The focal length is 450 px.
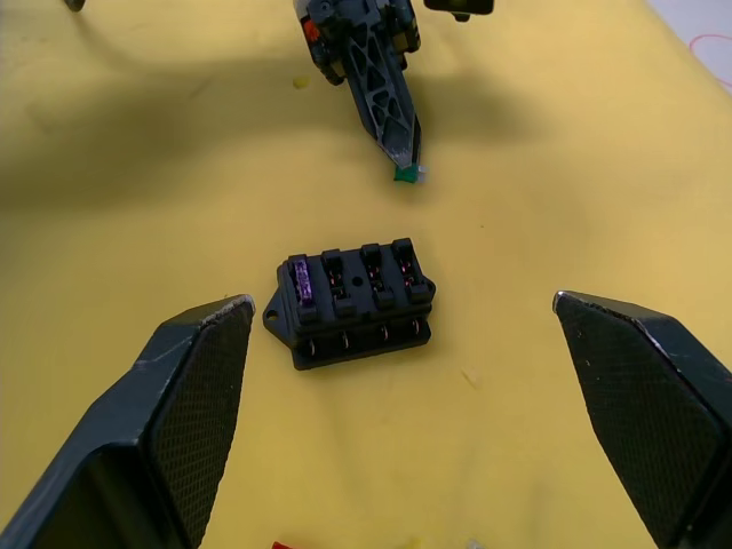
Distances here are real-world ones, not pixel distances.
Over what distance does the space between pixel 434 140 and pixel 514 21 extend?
0.168 meters

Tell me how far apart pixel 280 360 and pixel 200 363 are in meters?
0.128

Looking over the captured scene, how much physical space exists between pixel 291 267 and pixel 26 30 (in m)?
0.252

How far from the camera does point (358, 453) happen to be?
0.590 ft

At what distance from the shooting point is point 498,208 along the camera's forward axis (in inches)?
10.06

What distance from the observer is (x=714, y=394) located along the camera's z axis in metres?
0.061

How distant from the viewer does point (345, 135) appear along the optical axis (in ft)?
0.885

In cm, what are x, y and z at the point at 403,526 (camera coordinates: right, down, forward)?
(1.3, 9.7, 16.7)

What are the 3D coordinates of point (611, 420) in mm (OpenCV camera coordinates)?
(46, 28, 84)

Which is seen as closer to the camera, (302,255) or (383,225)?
(302,255)

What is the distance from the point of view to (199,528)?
70mm

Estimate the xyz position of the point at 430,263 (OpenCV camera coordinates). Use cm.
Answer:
(3.2, -0.3, 23.3)

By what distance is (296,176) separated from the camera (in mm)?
250

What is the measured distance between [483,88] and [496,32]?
7.6cm

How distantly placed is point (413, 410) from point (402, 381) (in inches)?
0.52

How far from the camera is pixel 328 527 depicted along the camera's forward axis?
0.539 feet

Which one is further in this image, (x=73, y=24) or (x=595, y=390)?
(x=73, y=24)

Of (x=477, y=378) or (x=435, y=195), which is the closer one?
(x=477, y=378)

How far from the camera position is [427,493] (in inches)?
6.84

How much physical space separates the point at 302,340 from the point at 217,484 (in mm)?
113

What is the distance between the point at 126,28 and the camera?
0.297 metres

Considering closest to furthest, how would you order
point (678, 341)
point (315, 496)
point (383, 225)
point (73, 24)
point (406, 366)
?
point (678, 341), point (315, 496), point (406, 366), point (383, 225), point (73, 24)

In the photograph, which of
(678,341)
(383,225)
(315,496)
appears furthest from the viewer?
(383,225)
